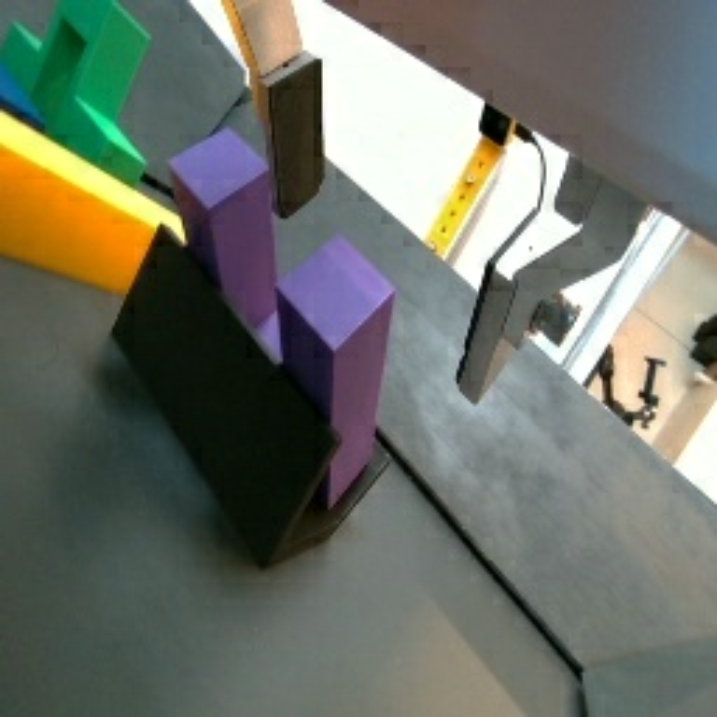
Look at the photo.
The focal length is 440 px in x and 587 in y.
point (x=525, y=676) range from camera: 10.2 inches
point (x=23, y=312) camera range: 7.0 inches
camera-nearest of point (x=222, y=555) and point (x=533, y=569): Point (x=222, y=555)
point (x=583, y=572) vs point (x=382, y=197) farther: Point (x=382, y=197)
